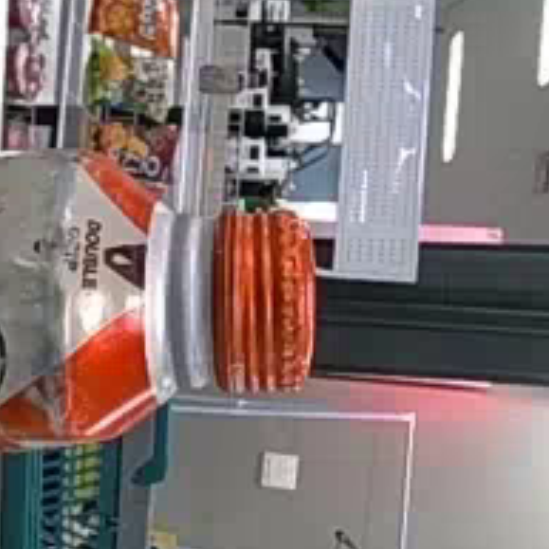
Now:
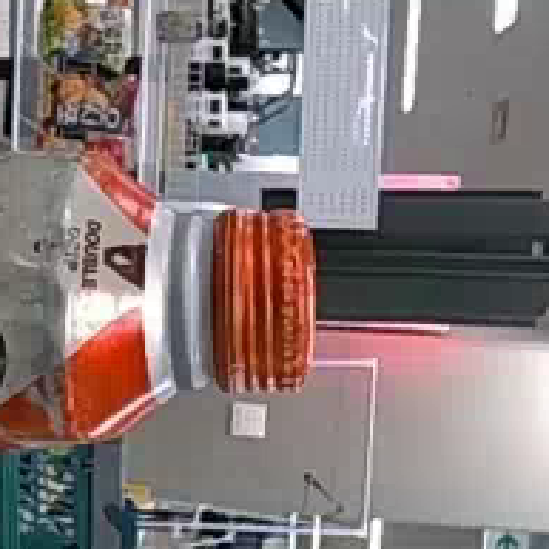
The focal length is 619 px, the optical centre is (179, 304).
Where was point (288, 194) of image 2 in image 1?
[325, 243]
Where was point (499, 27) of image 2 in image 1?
[542, 80]
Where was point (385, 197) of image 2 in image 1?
[426, 249]
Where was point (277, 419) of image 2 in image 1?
[309, 473]
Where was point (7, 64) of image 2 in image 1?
[52, 111]
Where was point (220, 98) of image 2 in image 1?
[259, 144]
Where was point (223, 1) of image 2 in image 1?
[264, 51]
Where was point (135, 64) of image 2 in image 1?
[176, 114]
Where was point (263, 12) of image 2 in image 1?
[303, 63]
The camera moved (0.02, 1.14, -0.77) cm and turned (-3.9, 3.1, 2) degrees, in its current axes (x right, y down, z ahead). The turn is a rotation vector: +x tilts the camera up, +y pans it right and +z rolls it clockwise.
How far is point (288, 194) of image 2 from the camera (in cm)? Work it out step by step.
Match in image 1: (325, 243)
Lens distortion: small
Without the rotation = (325, 243) rotated by (3.9, -3.1, -2) degrees = (288, 197)
Shift in y = 197 − 194 = 3 px, too small to triangulate
Estimated depth ≈ 162.0 cm
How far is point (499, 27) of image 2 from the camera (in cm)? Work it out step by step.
Match in image 1: (542, 80)
Lens distortion: small
Without the rotation = (542, 80) rotated by (3.9, -3.1, -2) degrees = (499, 26)
Shift in y = 26 − 27 = -1 px, too small to triangulate
Estimated depth ≈ 402.0 cm
